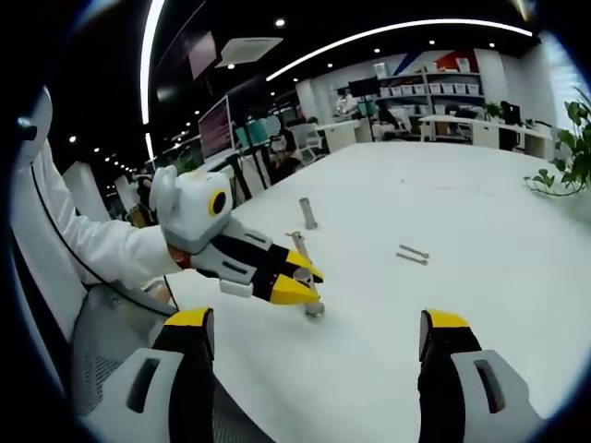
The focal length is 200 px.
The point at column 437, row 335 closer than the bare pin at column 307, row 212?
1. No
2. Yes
2. Yes
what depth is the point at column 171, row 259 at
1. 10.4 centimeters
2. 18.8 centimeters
2. 18.8 centimeters
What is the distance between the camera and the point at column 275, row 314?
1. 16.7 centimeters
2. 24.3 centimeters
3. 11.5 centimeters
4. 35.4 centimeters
2. 24.3 centimeters
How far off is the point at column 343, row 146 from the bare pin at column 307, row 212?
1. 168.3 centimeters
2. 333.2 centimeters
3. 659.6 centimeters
2. 333.2 centimeters
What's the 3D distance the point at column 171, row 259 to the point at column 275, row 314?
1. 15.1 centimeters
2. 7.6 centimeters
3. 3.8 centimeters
1. 15.1 centimeters
